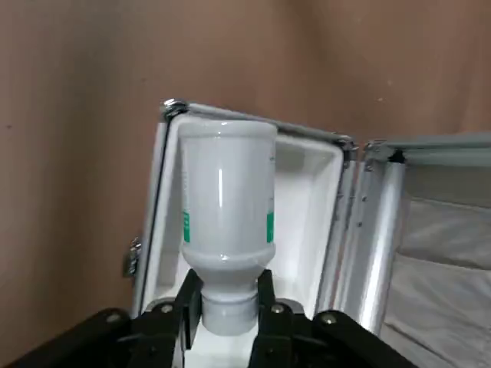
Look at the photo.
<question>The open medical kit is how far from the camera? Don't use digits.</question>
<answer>Twenty-eight centimetres.</answer>
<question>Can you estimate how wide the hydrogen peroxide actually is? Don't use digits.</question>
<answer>Four centimetres.</answer>
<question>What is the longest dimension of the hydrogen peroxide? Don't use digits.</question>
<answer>Ten centimetres.</answer>
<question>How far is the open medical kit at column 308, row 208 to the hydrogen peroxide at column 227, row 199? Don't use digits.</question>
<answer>Seventeen centimetres.</answer>
